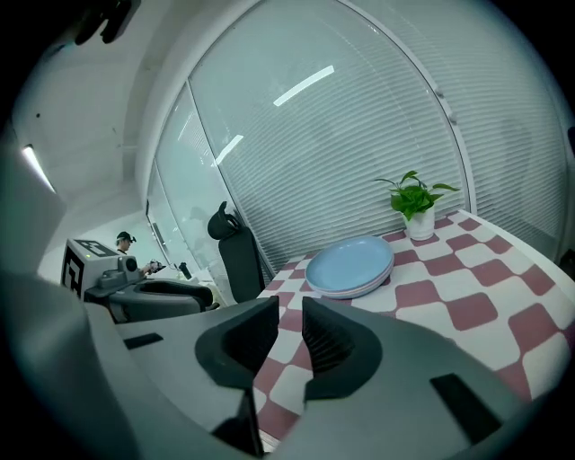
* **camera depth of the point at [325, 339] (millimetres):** 76
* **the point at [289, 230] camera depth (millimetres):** 705
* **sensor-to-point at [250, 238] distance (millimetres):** 584
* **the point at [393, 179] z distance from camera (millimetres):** 419
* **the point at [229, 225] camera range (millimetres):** 630
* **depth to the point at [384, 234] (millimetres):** 487
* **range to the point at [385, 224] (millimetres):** 486
